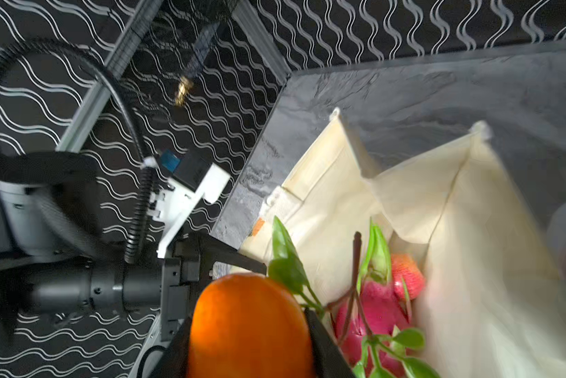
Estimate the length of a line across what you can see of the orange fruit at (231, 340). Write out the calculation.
Physical span ≈ 4.0 cm
Edges: (189, 340), (310, 340)
Span in pixels = 310 - 189 = 121 px
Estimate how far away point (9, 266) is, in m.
0.153
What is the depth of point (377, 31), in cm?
51.0
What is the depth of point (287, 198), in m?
0.231
